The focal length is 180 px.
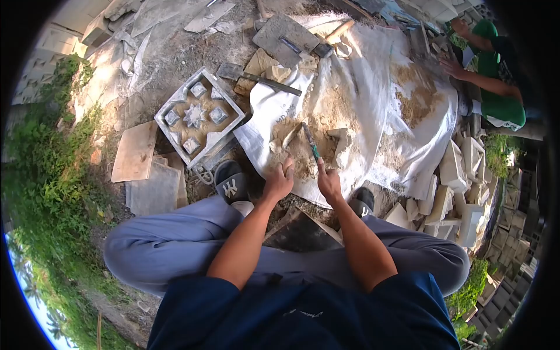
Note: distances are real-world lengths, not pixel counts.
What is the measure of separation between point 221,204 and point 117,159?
1.785 ft

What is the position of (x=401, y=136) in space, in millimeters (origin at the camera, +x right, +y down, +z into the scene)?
(509, -183, 583)

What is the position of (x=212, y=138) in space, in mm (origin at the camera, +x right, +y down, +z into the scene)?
(-181, -122, 478)

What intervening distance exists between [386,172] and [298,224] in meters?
0.417

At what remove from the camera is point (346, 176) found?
61.1 cm

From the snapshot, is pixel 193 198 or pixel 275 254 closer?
pixel 275 254

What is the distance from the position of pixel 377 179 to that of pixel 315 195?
0.263m

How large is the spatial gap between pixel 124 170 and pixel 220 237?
1.618ft

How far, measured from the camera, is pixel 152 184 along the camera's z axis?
0.580 meters

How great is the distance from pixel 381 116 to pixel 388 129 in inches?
2.88

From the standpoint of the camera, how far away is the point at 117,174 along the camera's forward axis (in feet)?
1.685

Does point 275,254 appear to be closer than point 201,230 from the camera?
No

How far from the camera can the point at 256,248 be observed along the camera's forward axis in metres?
0.375

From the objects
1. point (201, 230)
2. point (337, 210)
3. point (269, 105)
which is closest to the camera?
point (201, 230)

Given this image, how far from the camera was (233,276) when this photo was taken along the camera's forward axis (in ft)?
0.977

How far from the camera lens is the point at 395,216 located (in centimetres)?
62.7

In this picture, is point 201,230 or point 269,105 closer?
point 201,230

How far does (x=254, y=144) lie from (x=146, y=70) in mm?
670

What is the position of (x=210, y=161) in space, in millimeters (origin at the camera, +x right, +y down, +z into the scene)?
(-234, -70, 607)

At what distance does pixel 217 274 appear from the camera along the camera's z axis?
0.296 metres

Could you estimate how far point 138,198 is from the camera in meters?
0.578

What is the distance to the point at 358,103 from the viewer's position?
1.908 feet

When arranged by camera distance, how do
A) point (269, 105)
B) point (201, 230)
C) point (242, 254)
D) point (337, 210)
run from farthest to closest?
point (269, 105), point (337, 210), point (201, 230), point (242, 254)
